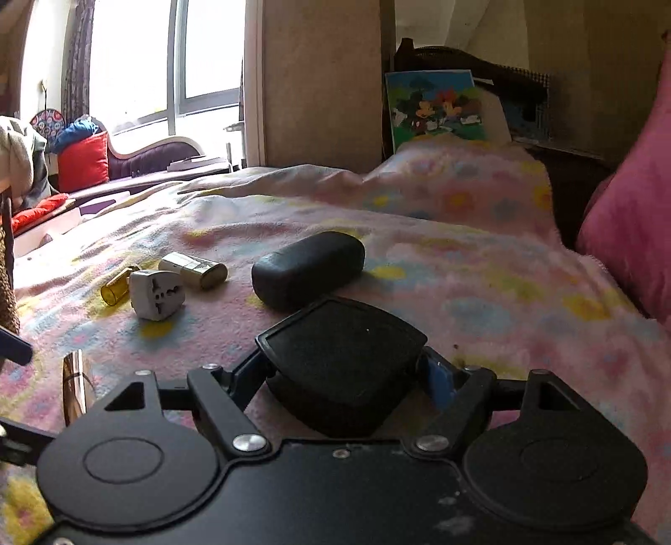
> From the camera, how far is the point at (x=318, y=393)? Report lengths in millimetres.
102 mm
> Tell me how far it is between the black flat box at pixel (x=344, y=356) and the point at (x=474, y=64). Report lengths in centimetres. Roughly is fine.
95 cm
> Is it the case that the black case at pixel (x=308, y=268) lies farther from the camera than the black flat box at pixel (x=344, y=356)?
yep
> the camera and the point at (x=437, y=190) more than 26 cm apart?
yep
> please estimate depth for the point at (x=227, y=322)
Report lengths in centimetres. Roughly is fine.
20 cm
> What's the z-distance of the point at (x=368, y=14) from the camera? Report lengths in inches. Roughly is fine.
24 in
